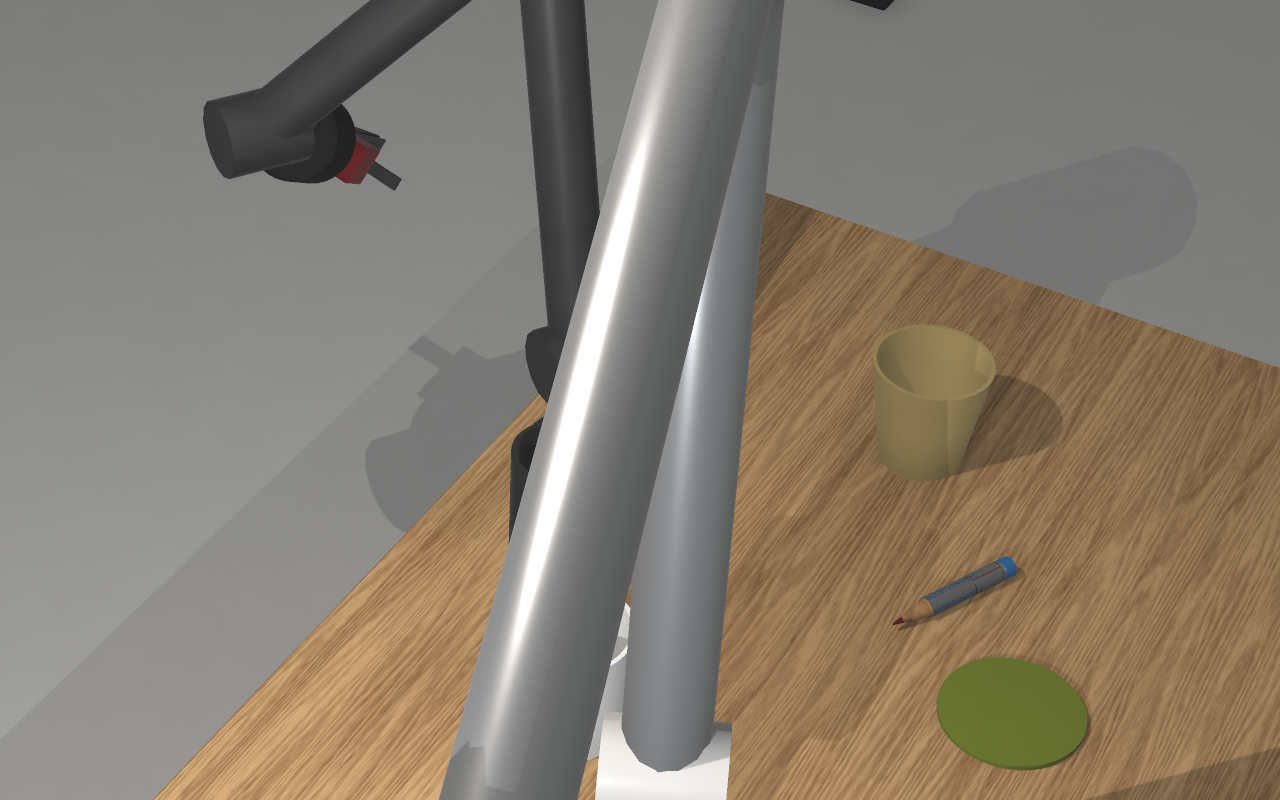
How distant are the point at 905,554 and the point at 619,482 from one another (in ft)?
2.621

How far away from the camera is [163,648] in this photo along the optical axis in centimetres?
255.4

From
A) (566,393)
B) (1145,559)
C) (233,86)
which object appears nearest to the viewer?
(566,393)

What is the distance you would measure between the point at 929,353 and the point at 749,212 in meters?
0.638

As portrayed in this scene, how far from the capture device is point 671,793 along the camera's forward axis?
1389 mm

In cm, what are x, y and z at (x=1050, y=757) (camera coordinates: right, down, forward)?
(26.6, 23.2, 162.1)

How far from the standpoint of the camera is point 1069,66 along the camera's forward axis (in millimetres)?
3549

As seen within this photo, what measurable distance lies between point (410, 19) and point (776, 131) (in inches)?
69.94

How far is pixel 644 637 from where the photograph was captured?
1.355m

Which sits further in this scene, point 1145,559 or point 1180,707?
point 1145,559

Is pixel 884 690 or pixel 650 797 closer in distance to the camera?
pixel 650 797

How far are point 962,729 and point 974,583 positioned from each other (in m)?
0.132

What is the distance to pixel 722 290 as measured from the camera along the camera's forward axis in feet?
4.097

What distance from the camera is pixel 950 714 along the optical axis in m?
1.647

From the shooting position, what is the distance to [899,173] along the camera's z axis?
3311 millimetres

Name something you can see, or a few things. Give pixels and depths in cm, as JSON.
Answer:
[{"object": "coaster", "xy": [1011, 713], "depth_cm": 165.0}, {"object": "cup", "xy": [924, 422], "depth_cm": 179.0}]

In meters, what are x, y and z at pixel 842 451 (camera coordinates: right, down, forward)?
(0.150, 0.038, 1.858)

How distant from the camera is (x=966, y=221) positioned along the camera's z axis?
323.2cm
